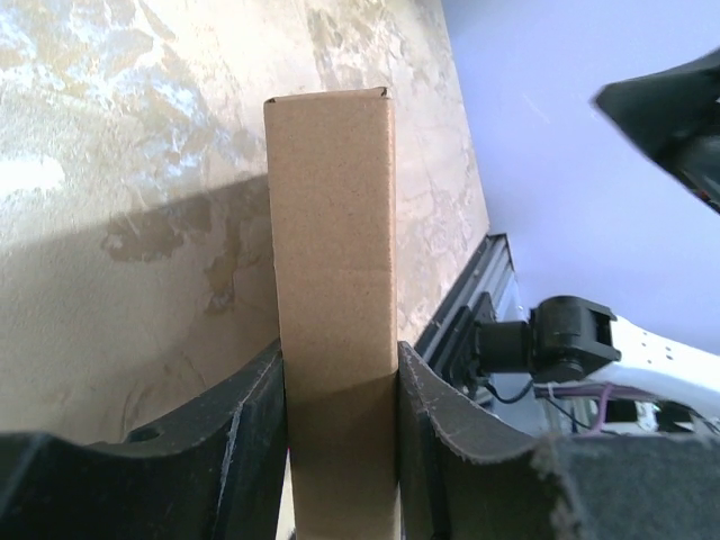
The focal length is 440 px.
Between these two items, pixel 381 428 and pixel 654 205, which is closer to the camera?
pixel 381 428

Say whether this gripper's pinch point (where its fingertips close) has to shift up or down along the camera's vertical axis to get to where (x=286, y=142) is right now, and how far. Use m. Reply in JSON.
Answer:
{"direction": "up", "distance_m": 0.055}

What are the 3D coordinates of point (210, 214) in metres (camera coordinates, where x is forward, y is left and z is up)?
(0.224, 0.080, 0.030)

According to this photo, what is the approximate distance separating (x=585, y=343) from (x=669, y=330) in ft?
1.230

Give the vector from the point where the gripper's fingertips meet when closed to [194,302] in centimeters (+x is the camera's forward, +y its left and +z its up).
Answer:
(6.2, 7.5, 1.1)

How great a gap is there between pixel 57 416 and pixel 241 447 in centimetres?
12.0

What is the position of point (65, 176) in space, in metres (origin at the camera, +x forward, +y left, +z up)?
(0.166, 0.115, 0.037)

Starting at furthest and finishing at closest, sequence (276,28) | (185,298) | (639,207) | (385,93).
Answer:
(639,207), (276,28), (185,298), (385,93)

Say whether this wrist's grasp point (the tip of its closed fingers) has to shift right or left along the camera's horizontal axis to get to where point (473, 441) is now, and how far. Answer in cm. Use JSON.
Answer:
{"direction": "right", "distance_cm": 2.4}

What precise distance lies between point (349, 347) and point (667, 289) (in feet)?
2.427

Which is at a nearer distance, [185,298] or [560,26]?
[185,298]

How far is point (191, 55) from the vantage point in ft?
0.736

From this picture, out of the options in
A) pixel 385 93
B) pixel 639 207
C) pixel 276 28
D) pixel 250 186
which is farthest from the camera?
pixel 639 207

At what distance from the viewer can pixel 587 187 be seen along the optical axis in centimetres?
67.4

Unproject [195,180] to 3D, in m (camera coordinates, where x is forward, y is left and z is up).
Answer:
(0.218, 0.086, 0.046)

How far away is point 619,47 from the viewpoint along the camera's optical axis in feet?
1.930

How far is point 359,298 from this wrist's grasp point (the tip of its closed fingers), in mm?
42

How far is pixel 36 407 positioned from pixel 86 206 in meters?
0.076

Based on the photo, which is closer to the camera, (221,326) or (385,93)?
(385,93)

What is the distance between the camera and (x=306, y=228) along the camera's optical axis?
0.107m

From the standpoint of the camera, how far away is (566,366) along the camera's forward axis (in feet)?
1.468

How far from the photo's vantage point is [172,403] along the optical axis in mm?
194

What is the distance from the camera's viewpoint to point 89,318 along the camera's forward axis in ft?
0.550

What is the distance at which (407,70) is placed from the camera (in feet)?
1.571

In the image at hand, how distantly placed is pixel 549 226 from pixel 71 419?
0.711 m

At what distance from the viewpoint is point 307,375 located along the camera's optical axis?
117 mm

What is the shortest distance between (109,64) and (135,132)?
2.9 cm
